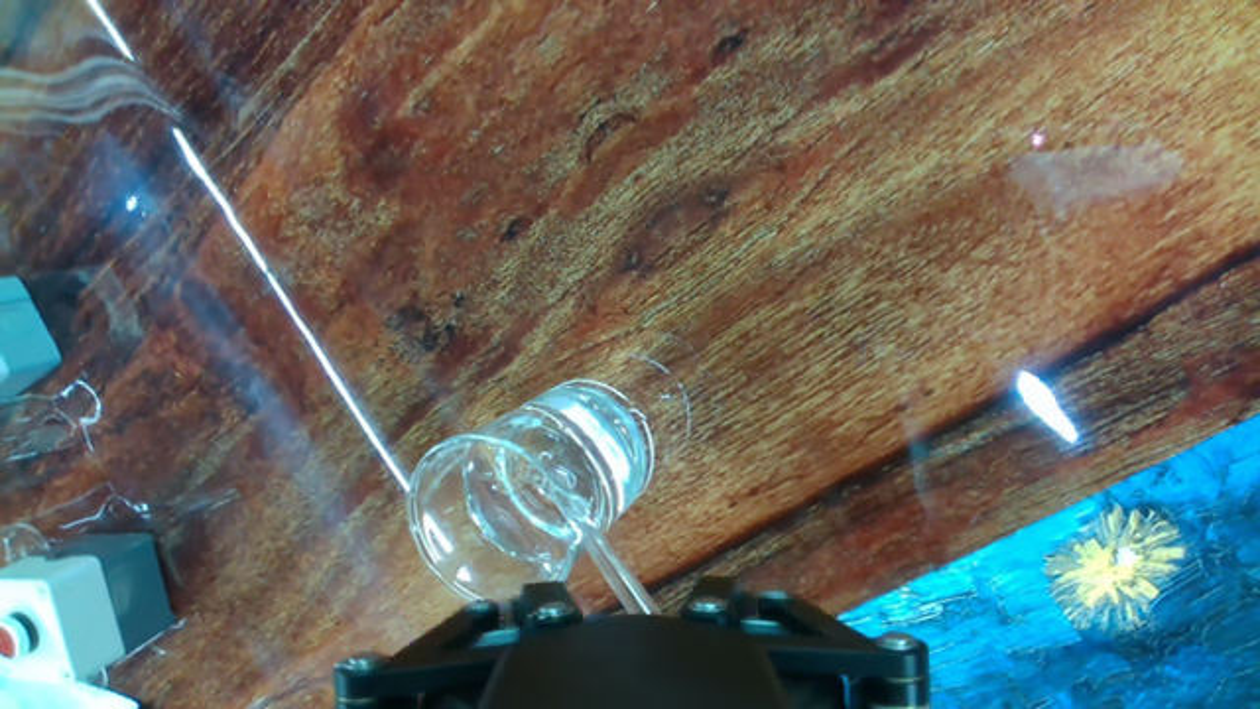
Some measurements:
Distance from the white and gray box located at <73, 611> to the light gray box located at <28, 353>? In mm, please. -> About 184 mm.
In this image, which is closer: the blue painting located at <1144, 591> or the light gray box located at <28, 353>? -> The blue painting.
